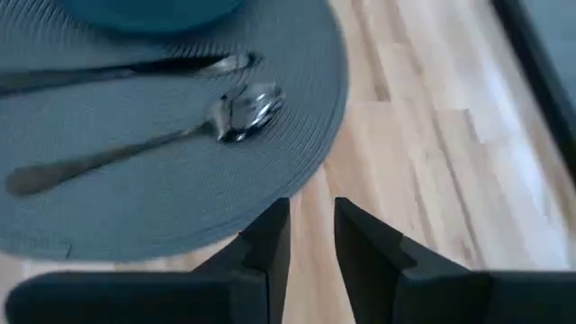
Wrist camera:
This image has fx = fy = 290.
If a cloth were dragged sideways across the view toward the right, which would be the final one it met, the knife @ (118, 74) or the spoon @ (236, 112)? the spoon
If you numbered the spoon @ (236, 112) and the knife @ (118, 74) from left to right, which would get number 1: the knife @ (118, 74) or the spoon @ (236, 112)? the knife
